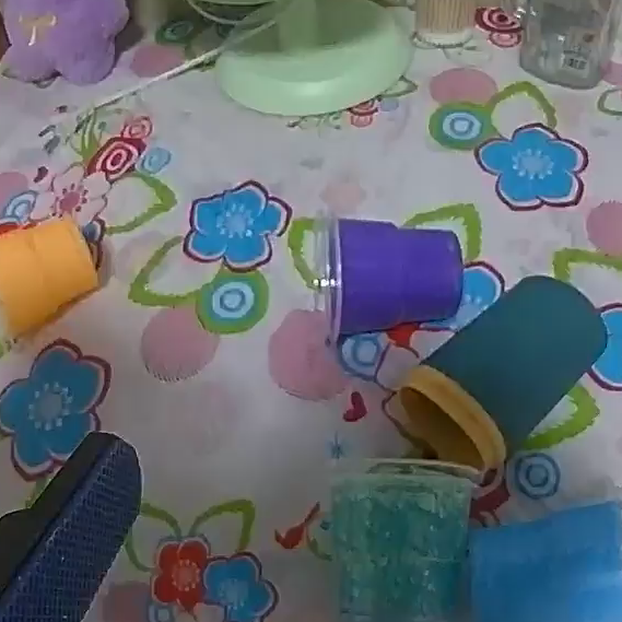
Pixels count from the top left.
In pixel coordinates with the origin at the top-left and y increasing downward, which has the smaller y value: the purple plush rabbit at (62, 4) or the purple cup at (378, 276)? The purple plush rabbit.
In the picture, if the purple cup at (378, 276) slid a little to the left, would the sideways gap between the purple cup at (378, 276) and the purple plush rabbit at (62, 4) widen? No.
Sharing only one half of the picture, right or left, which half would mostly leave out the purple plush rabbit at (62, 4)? Right.
